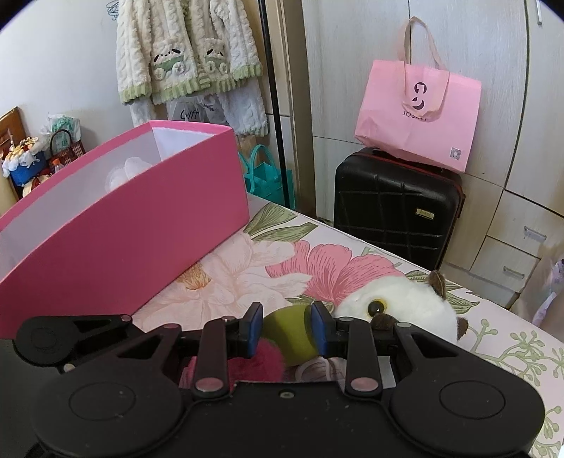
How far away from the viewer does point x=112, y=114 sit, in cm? Roughly 108.1 cm.
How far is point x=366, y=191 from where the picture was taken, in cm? 67.1 cm from the camera.
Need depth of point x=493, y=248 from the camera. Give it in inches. Roughly 28.1 in from the viewpoint.
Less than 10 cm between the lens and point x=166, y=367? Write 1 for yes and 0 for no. 1
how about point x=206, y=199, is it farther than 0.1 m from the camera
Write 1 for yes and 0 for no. 1
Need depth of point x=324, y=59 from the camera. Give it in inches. I'd estimate 27.0 in.
